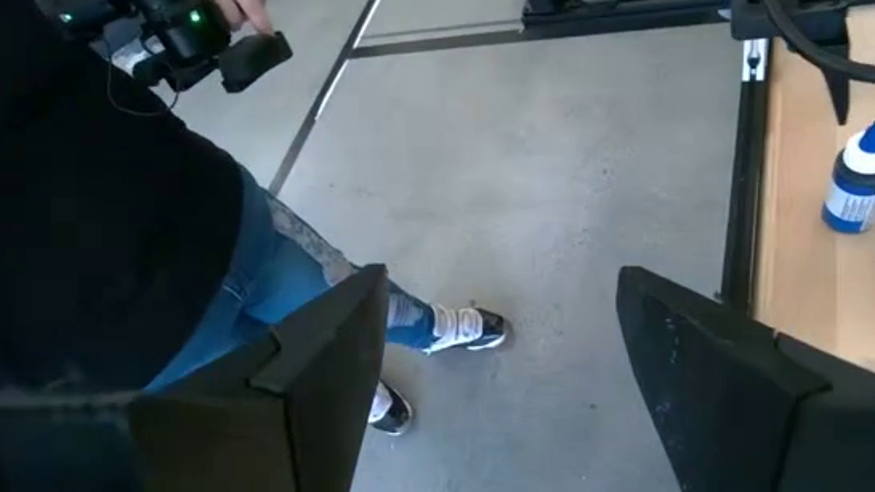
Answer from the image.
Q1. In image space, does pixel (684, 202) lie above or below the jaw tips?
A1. above

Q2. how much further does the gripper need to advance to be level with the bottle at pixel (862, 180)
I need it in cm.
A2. 23.9

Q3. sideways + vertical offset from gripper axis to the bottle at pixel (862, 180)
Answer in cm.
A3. 26.4 to the right / 5.5 down

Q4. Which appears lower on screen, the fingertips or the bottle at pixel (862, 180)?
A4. the fingertips

